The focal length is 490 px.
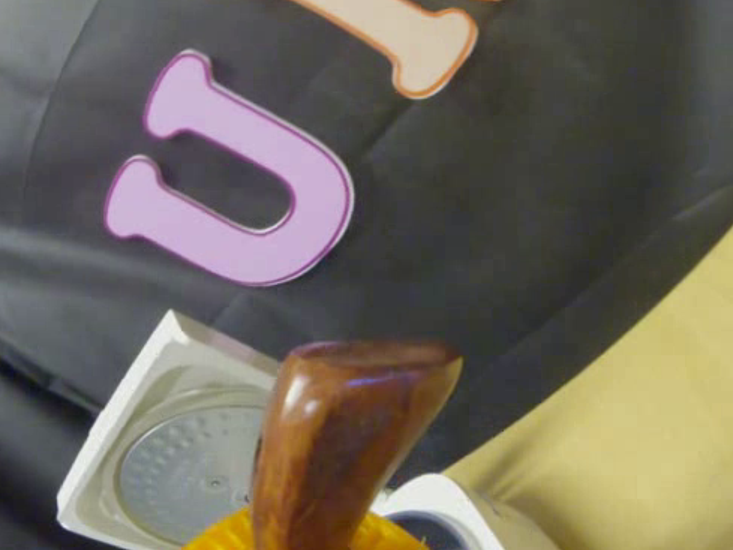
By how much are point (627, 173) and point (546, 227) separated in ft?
0.419

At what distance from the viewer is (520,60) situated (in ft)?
1.449

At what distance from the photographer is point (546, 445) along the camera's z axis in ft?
1.566

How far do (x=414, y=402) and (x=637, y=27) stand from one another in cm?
55.8

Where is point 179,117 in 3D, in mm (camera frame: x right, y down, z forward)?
(-206, -207, 490)

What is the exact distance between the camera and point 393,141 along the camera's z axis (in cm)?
49.9

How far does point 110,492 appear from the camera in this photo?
276 mm

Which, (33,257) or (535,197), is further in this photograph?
(33,257)

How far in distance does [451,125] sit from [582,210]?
19.0cm

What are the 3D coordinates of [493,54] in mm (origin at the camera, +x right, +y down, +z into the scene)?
(139, -260, 442)

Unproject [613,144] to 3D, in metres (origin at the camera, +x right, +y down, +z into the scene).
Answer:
(0.286, -0.171, 0.480)

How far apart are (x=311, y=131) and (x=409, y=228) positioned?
0.550 ft

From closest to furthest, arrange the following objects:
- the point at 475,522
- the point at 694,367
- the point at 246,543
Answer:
the point at 246,543 < the point at 475,522 < the point at 694,367

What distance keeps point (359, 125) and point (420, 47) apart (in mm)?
117

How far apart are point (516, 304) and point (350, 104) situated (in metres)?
0.339

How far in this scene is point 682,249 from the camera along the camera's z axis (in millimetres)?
532

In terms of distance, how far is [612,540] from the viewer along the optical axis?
0.325 meters

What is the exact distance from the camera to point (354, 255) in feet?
1.886

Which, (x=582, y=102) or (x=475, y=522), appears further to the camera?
(x=582, y=102)

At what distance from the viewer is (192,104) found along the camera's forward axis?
0.481 m

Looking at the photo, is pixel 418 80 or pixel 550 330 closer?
pixel 418 80

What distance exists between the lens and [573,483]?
1.348 feet

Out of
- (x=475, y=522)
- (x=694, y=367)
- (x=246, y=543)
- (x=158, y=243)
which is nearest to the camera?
(x=246, y=543)
